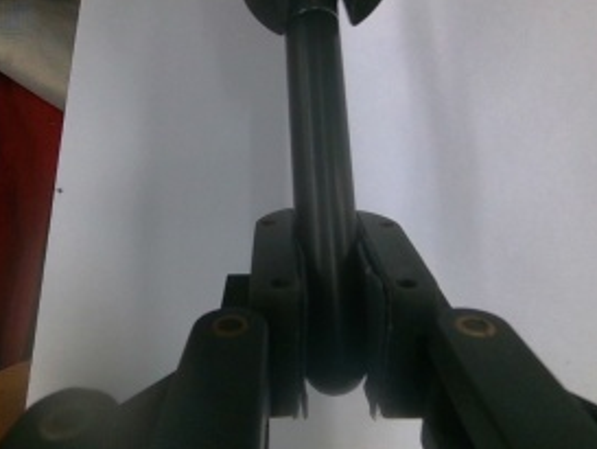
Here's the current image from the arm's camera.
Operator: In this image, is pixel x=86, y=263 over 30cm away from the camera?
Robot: No.
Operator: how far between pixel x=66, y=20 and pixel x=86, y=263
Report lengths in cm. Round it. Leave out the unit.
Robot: 17
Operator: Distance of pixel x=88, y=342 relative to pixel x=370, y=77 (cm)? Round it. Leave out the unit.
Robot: 14
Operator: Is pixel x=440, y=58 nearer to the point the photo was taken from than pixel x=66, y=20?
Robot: Yes.
